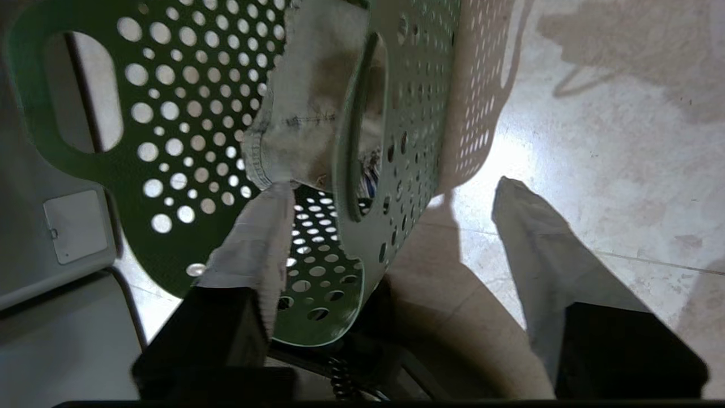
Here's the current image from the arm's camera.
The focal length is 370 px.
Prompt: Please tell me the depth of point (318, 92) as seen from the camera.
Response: Roughly 17.6 in.

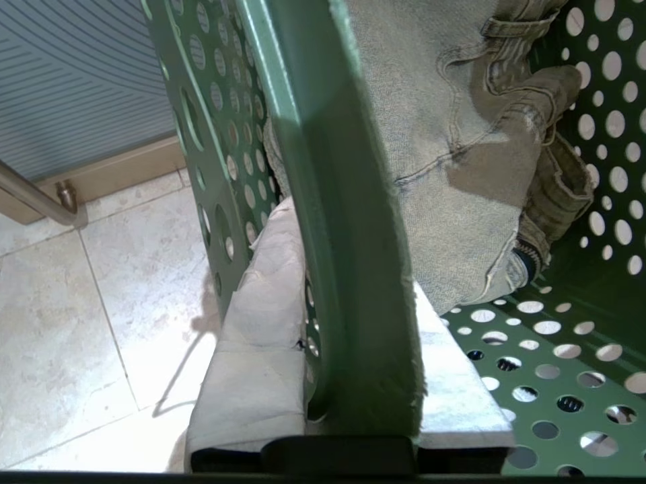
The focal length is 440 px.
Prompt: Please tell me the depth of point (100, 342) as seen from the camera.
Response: Roughly 28.3 in.

